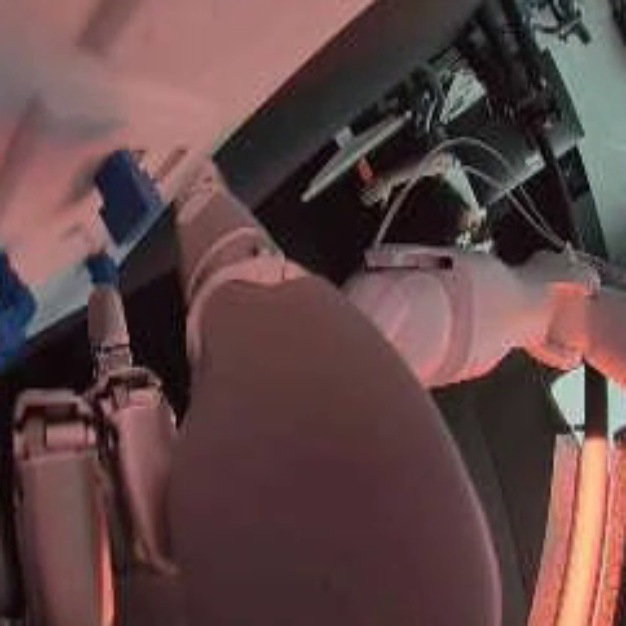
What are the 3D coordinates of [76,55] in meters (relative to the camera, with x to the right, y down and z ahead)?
(-0.057, -0.057, 0.069)

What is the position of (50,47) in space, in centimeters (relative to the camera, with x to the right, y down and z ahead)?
(-5.8, -5.5, 6.0)

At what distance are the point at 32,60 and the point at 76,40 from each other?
1.2 cm

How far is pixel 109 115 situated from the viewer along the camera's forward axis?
0.097 metres

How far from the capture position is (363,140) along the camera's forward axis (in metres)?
1.431

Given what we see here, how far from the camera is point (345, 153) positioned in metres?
1.477

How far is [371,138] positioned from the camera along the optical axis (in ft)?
4.647

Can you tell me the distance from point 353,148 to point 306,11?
1.405 m

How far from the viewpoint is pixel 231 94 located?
0.161 metres

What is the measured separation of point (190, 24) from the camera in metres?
0.091

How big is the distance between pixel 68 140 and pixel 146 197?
35 mm

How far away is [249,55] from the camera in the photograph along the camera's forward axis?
0.457 ft

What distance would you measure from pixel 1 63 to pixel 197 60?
72 mm

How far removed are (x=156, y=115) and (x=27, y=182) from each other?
0.183ft

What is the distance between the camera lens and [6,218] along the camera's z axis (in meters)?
0.085

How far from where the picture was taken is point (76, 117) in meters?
0.083

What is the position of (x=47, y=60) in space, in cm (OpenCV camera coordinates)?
(-6.1, -5.4, 6.2)
